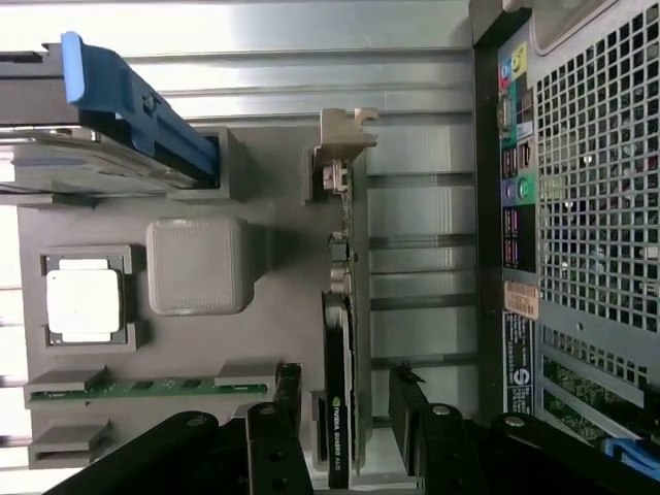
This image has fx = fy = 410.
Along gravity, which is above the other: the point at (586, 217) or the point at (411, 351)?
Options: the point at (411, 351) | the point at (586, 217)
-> the point at (586, 217)
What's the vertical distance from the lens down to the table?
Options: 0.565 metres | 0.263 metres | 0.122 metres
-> 0.263 metres
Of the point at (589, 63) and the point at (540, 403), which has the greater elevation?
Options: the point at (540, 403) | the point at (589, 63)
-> the point at (589, 63)
